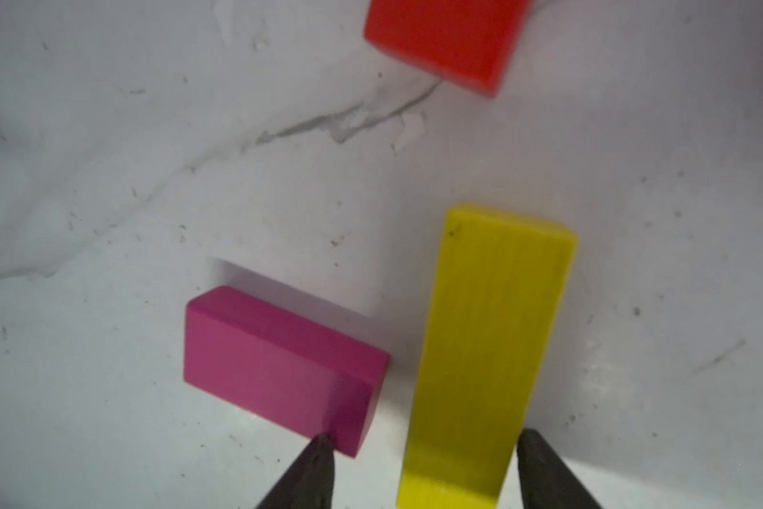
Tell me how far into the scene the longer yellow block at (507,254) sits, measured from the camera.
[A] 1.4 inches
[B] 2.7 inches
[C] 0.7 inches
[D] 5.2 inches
[B] 2.7 inches
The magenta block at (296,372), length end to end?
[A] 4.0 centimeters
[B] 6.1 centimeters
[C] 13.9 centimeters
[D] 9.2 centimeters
[B] 6.1 centimeters
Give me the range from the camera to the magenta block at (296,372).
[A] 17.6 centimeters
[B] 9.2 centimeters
[B] 9.2 centimeters
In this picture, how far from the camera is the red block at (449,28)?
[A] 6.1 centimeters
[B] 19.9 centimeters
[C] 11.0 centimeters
[A] 6.1 centimeters
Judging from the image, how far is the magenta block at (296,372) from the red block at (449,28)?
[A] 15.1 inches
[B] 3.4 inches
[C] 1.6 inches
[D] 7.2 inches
[B] 3.4 inches
